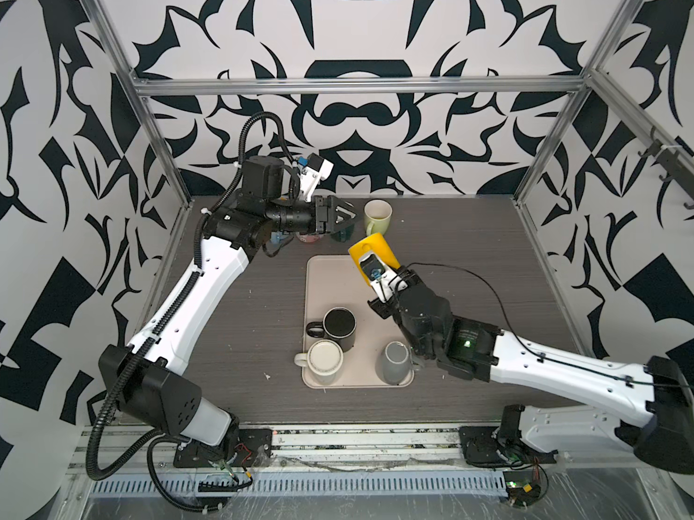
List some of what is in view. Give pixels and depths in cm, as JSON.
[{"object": "black mug", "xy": [336, 324], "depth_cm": 84.2}, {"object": "white cream mug", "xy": [324, 358], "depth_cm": 80.3}, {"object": "aluminium frame", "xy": [139, 87], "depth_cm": 94.9}]
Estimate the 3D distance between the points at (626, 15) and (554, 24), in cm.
14.3
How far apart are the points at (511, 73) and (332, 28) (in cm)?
49.2
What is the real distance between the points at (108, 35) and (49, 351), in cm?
71.7
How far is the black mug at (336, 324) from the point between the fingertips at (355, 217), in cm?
29.7
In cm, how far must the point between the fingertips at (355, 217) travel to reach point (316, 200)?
11.1
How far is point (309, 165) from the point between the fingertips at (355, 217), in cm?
13.2
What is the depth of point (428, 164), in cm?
118.5
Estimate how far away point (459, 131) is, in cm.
108.6
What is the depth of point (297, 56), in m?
0.910
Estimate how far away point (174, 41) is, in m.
0.876
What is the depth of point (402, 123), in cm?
105.8
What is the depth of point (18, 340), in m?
0.618
